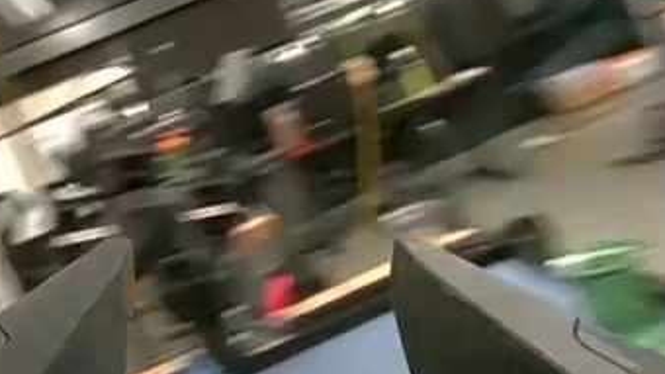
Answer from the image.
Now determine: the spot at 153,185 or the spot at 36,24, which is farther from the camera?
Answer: The spot at 36,24.
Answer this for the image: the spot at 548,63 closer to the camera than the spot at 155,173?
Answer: No.
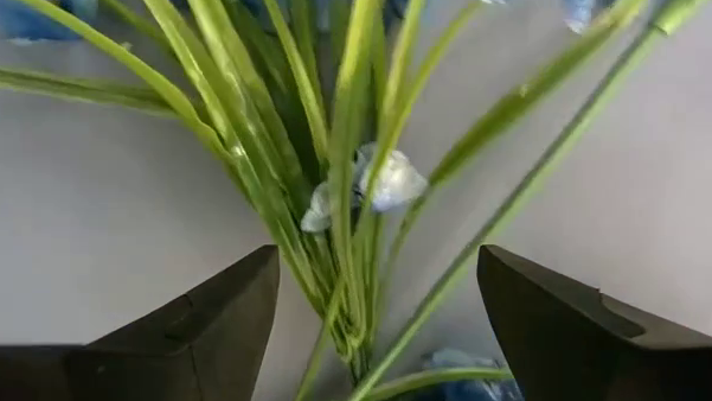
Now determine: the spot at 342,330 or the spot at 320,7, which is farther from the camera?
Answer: The spot at 342,330.
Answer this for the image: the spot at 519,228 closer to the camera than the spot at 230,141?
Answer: No.
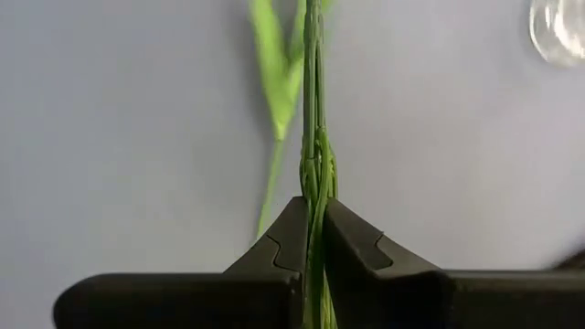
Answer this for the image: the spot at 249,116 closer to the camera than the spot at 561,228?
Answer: Yes.
